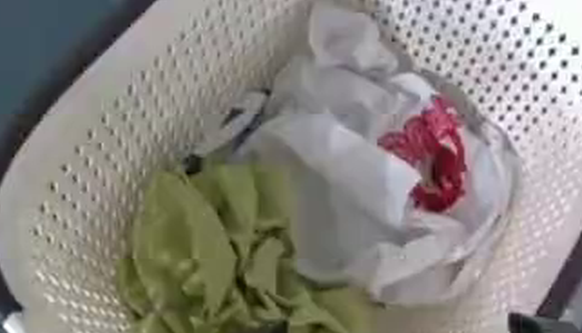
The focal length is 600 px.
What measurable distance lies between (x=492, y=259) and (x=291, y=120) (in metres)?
0.205

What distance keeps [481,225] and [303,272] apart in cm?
15.5

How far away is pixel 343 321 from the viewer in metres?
0.462

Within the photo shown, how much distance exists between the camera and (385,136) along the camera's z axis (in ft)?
1.682

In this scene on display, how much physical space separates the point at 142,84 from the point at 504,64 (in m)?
0.297

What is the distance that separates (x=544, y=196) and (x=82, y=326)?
1.179 ft

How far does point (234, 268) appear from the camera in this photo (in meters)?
0.441

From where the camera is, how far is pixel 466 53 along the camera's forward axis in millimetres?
522

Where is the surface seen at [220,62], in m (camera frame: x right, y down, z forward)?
(-0.052, -0.079, 0.477)

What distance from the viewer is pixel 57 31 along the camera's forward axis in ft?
2.111

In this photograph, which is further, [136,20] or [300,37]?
[300,37]

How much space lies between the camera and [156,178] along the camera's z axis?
46.5cm

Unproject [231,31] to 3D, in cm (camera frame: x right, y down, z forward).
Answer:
(-4.3, -10.1, 46.8)

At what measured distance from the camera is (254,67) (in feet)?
1.689

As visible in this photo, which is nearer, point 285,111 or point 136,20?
point 136,20

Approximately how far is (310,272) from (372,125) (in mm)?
139

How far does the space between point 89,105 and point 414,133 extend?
0.259 m

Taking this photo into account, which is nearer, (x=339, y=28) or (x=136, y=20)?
(x=136, y=20)

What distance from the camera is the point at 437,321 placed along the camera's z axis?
47.7cm

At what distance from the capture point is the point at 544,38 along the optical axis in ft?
1.524

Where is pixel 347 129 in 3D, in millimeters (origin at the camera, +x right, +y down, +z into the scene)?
(47, -30, 488)
